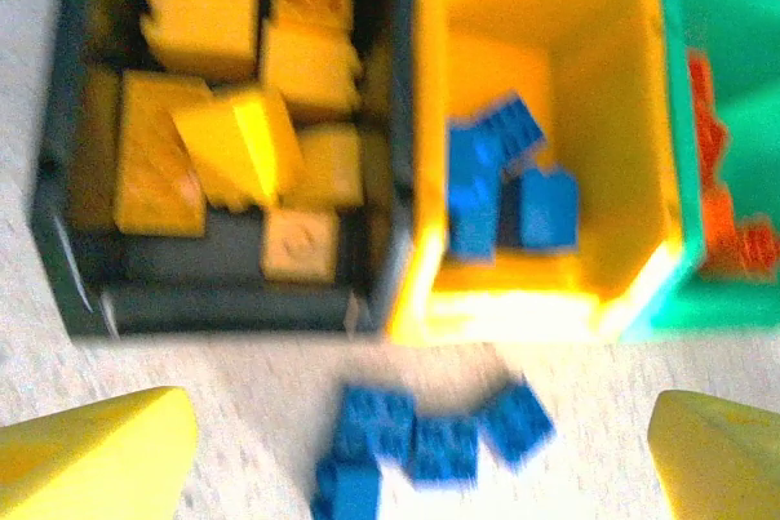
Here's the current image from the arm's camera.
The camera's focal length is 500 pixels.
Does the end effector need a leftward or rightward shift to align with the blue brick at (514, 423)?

right

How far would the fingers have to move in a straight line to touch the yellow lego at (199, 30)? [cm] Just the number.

18.9

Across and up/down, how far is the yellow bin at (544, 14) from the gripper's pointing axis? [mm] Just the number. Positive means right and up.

64, 54

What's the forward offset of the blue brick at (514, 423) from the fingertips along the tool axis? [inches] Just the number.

4.3

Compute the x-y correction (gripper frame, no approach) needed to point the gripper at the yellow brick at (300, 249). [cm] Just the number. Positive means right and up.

-5.6, -4.1

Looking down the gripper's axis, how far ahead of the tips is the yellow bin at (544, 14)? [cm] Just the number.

22.0

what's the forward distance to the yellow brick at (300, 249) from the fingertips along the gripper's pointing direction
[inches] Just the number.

5.3

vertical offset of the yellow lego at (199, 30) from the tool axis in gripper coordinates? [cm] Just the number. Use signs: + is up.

5.2

